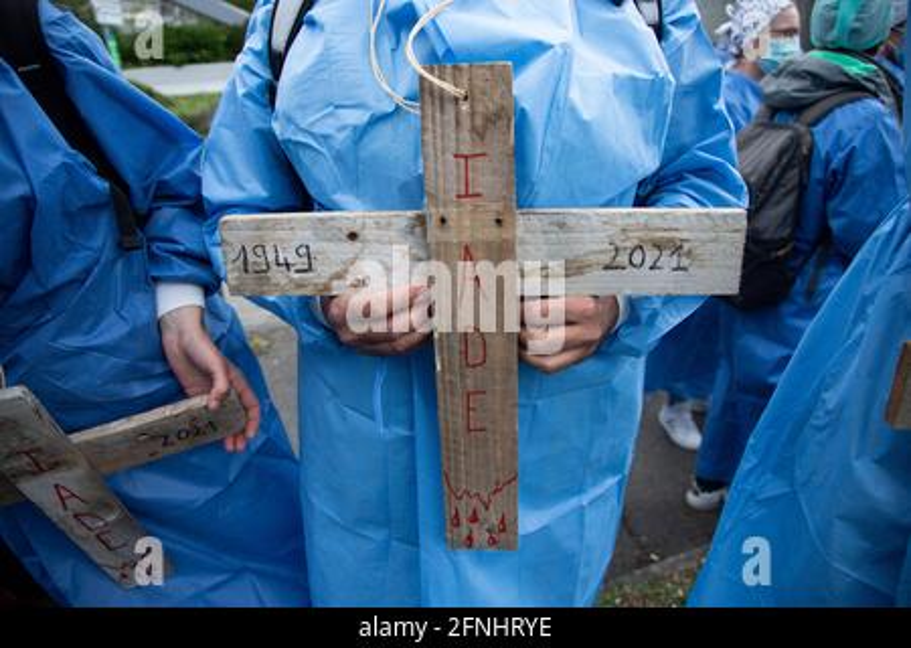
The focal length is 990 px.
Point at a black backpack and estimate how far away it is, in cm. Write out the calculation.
Location: (778, 199)
Edge pixels: (756, 308), (806, 108)
Span in the image = √((806 - 756)² + (308 - 108)²) = 206 px
True span ≈ 43.3 cm
Depth = focal length · true span / span in the image = 990 · 43.3 / 206 = 208.1 cm
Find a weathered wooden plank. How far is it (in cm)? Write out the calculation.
Location: (541, 241)
Edge pixels: (225, 250), (739, 250)
Span in the image = 739 - 225 = 514 px
True span ≈ 53.5 cm
Depth = focal length · true span / span in the image = 990 · 53.5 / 514 = 103.0 cm
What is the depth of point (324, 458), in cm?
140.8
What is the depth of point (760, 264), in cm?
210.5
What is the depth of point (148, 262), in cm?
147.7
